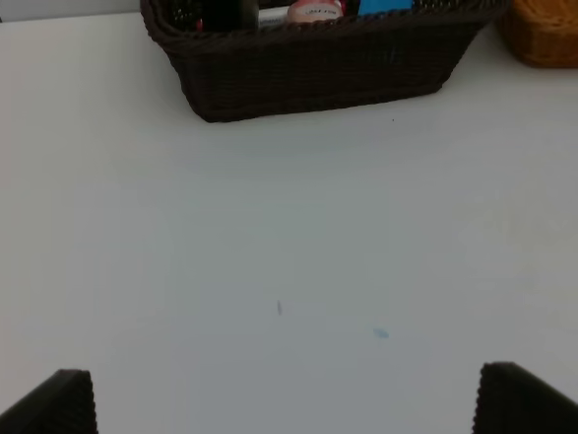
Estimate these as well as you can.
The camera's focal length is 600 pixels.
How far in front of the tool tip does the dark basket at column 323, row 63 sit along the gripper's axis, ignoring sideways offset in centimeters?
Answer: Approx. 39 centimetres
State the lateral offset of the dark basket at column 323, row 63 with respect to the gripper tips. [centimeters]
Answer: Right: 4 centimetres
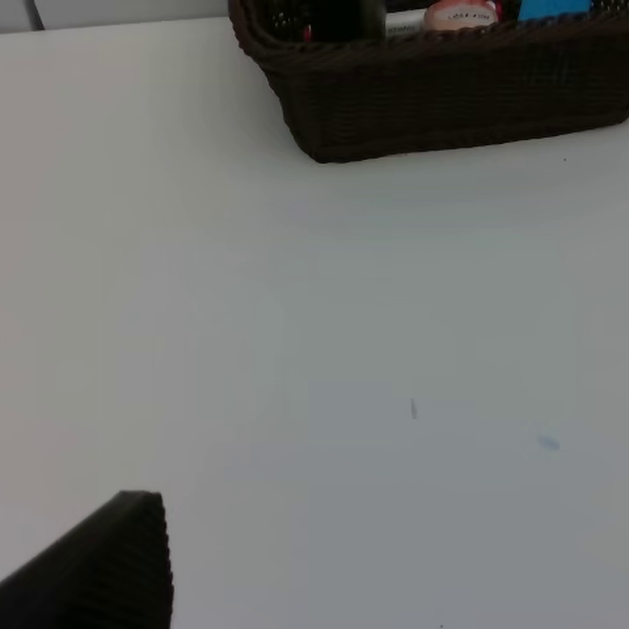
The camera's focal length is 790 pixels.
How far in front of the tool tip does the dark basket at column 471, row 92 sit along the gripper's axis, ignoring sideways offset in centimeters?
Answer: Approx. 40 centimetres
State the lateral offset of the dark basket at column 471, row 92 with respect to the gripper tips. [centimeters]
Answer: Right: 4 centimetres
